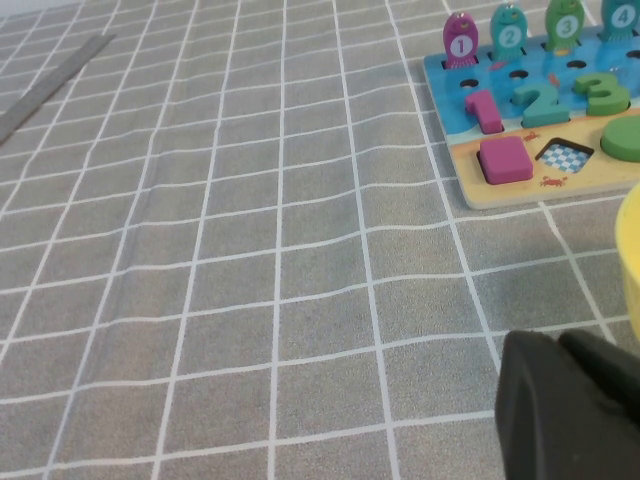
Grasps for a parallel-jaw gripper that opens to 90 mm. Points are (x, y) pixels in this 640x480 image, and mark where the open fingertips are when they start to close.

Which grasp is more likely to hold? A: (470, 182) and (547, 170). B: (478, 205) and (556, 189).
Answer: A

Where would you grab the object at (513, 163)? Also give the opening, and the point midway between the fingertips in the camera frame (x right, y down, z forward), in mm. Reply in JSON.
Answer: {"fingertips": [[462, 173], [547, 160]], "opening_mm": 46, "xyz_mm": [102, -44, 342]}

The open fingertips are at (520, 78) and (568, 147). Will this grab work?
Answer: Yes

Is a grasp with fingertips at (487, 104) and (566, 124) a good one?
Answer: No

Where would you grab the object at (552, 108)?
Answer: [[524, 78], [556, 148]]

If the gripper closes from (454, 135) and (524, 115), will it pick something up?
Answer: No

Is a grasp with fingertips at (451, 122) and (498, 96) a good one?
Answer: Yes

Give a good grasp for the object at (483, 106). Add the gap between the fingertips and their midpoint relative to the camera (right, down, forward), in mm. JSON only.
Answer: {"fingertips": [[455, 126], [515, 113]], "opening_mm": 37, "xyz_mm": [102, -79, 380]}

